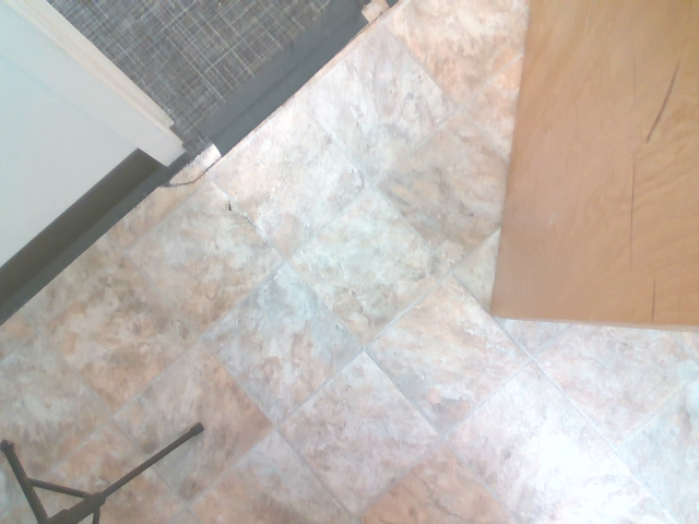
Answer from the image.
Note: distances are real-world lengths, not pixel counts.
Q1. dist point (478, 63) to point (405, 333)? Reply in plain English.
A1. 497 mm or so.

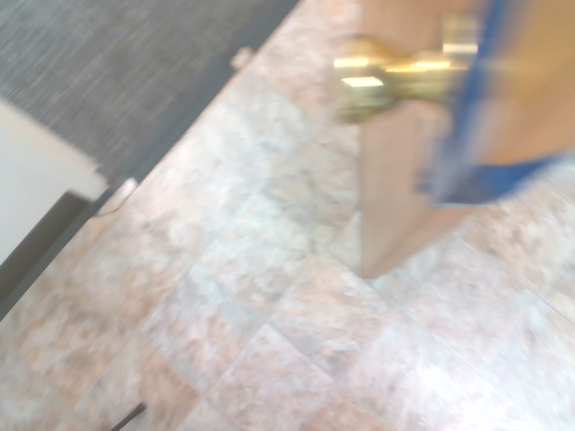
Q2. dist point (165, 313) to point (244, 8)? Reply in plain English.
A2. 741 mm or so.

